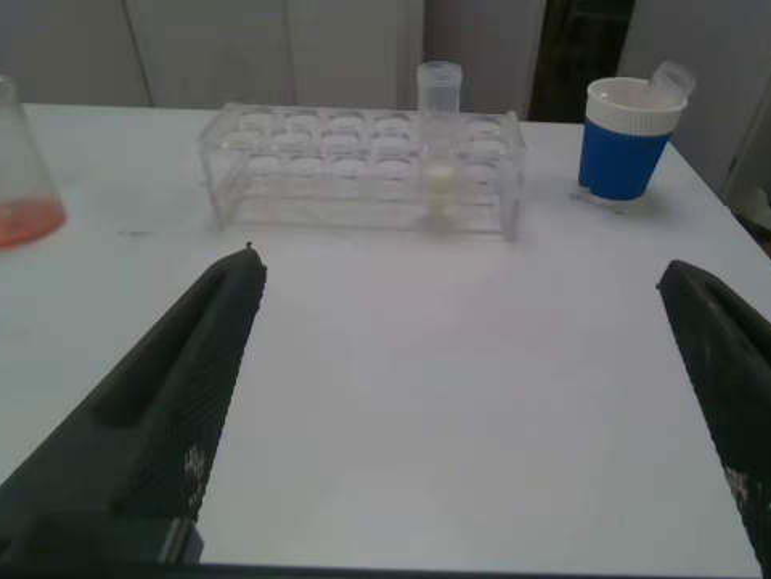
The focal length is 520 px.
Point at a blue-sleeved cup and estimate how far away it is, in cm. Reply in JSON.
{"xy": [635, 113], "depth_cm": 39.6}
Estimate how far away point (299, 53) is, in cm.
126.6
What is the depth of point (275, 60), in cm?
130.0
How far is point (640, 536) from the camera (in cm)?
23.5
